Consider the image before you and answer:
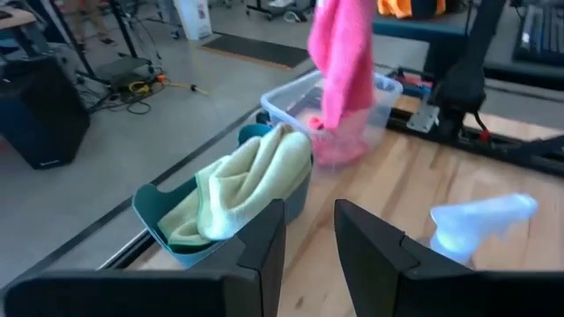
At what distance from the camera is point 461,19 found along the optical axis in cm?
97.9

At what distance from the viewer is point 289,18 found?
4.222 m

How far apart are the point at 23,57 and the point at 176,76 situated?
1223 millimetres

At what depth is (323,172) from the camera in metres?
0.604

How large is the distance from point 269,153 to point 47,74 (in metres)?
2.357

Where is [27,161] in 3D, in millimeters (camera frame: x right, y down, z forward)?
(-1786, 3, 1964)

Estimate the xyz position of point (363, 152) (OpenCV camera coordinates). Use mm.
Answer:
(178, -19, 643)

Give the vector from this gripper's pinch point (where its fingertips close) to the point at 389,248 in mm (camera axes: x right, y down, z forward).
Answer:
(15, 2, -42)

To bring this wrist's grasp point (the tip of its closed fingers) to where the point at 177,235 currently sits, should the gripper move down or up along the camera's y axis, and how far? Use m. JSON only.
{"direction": "down", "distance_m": 0.085}

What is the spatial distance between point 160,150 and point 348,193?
73.92 inches

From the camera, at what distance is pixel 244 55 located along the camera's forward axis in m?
3.341

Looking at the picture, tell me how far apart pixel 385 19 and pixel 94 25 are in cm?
390.6

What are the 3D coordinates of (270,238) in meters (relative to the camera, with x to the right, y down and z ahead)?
(-0.003, 0.020, 0.073)

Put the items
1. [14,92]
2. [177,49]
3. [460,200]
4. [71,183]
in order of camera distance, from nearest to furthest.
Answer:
[460,200], [14,92], [71,183], [177,49]

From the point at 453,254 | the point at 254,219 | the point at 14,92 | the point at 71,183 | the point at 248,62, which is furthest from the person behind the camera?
the point at 248,62

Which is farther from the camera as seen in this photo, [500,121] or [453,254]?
[500,121]

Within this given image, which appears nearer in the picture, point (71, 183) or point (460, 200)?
point (460, 200)

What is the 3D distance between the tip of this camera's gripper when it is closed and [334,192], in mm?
479

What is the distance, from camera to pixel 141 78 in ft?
9.678

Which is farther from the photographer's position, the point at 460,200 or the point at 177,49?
the point at 177,49

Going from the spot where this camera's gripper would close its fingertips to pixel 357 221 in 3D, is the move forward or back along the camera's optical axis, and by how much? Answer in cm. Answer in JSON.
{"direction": "back", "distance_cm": 2.5}

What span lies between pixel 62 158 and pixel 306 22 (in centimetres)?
344.5

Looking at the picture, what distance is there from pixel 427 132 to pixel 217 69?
2838 mm

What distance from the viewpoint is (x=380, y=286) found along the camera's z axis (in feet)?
0.219

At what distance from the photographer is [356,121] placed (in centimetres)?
54.1

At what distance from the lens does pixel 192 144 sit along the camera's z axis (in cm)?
214.1

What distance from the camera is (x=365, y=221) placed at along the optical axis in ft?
0.278
